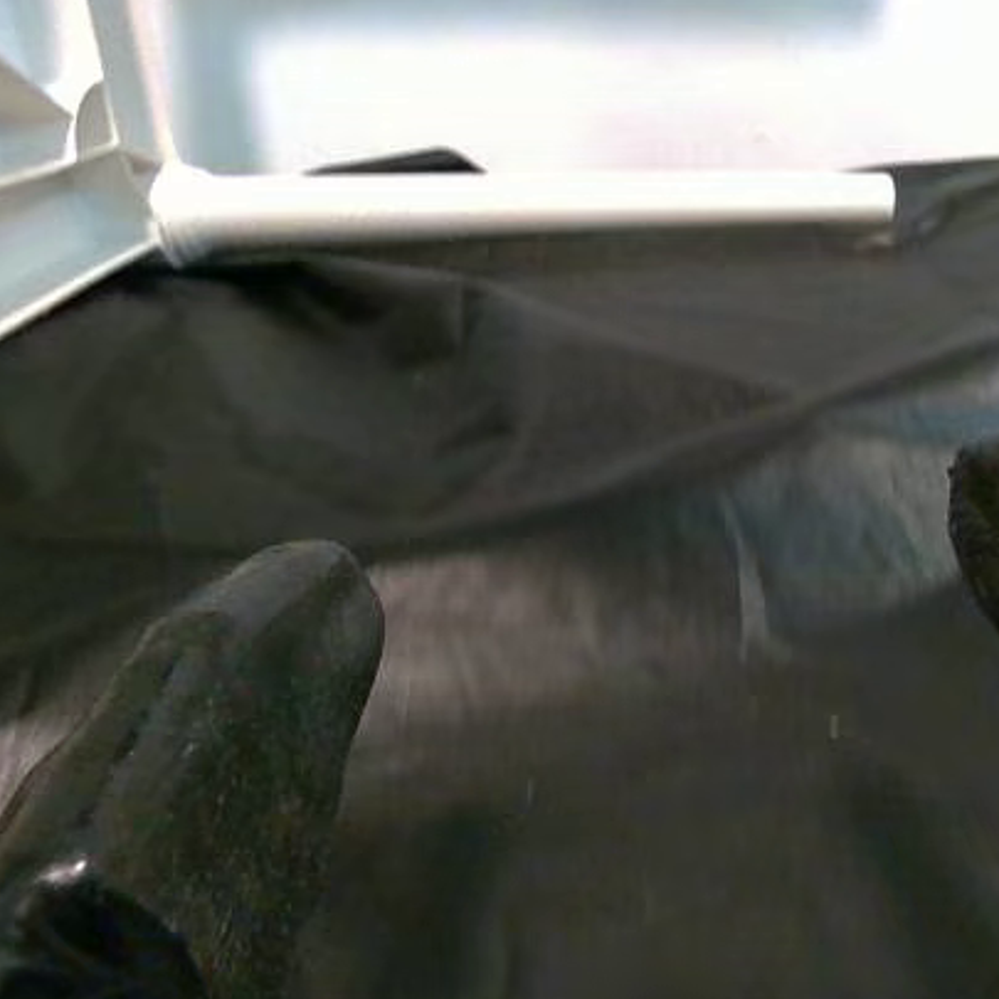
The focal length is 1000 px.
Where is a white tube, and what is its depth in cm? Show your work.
Pixel: (213, 215)
Endpoints: (156, 215), (891, 215)
Size in the image = 891 − 156 = 735 px
True size ≈ 34.4 cm
Depth = focal length × true size / size in the image = 1000 × 34.4 / 735 = 46.8 cm
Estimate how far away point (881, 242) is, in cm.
47.1
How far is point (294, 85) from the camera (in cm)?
66.9
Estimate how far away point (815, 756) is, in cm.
19.0
